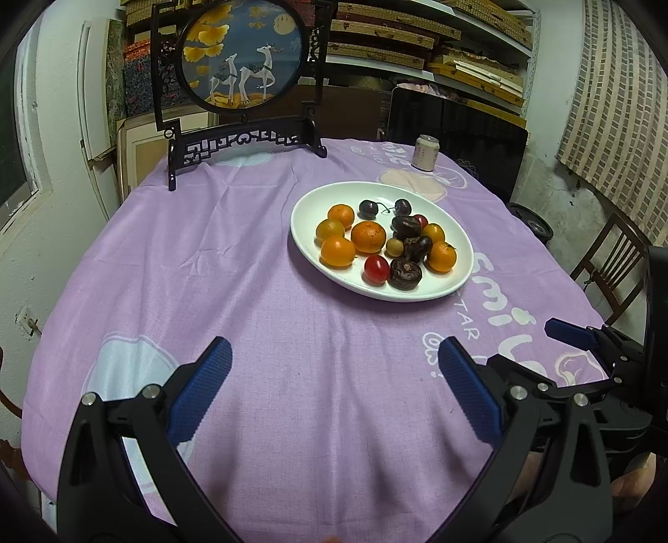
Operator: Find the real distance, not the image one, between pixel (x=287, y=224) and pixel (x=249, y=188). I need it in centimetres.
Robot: 15.5
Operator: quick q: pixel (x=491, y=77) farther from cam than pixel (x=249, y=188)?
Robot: Yes
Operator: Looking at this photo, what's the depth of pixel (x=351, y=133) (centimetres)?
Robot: 120.1
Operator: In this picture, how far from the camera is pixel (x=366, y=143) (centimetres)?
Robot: 73.3
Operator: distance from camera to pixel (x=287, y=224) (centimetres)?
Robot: 36.2
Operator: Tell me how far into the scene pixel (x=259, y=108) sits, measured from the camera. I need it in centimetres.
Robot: 49.6
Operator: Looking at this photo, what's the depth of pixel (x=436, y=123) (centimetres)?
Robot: 112.4
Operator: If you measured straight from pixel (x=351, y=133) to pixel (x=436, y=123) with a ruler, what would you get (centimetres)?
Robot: 46.1
